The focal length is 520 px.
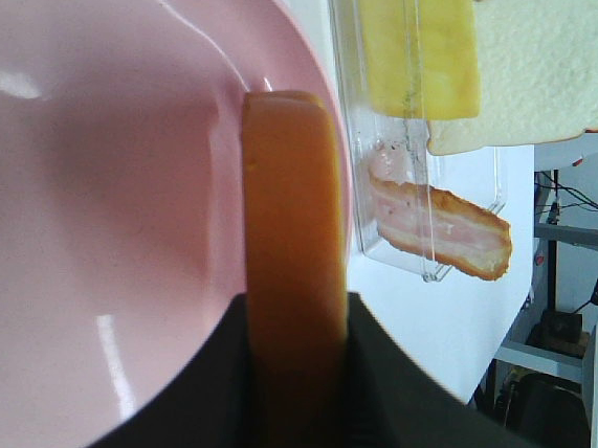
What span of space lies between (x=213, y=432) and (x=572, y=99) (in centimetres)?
33.9

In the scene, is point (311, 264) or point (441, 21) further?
point (441, 21)

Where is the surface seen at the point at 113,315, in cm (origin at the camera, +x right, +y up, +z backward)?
(-6.7, -3.3, -18.9)

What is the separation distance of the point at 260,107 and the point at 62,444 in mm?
145

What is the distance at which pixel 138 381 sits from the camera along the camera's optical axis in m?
0.20

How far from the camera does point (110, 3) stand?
165mm

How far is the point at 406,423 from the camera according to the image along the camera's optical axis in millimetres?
70

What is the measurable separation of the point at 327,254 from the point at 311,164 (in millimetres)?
17

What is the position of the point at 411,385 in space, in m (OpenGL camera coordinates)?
(0.017, -0.024, -0.081)

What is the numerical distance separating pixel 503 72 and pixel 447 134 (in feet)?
0.18

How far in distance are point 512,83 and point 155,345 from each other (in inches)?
10.80

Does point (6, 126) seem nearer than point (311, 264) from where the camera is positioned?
No

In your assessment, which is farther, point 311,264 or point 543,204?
point 543,204

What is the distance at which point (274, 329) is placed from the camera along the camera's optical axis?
0.298 feet

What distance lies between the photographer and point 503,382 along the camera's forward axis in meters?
2.48

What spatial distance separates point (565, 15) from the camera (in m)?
0.31

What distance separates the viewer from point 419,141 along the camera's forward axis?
27.3 cm

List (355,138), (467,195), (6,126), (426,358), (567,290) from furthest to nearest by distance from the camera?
(567,290) > (426,358) > (467,195) > (355,138) > (6,126)

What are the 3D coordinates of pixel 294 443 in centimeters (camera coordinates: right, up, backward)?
(-0.1, -3.8, -9.3)

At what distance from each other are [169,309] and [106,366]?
1.23 inches

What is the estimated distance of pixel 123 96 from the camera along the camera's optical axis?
0.18 m

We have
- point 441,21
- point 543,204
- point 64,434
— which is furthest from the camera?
point 543,204

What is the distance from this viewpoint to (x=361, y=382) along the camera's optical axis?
8.9cm
